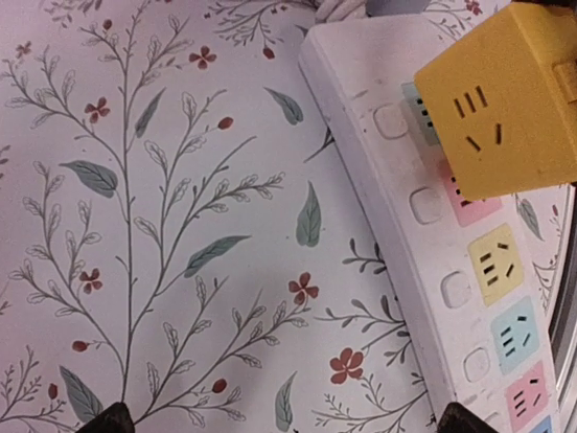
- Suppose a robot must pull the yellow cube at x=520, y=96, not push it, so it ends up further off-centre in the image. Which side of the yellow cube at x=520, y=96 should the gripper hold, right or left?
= right
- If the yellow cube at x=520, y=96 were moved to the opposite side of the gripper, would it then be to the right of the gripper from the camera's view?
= no
